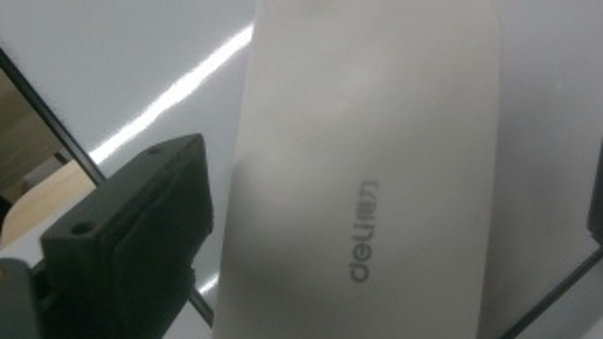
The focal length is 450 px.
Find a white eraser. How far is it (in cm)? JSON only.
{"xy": [371, 167], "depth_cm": 10.6}
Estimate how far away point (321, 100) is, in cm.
10.9
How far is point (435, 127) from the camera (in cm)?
10.8
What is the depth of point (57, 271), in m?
0.060
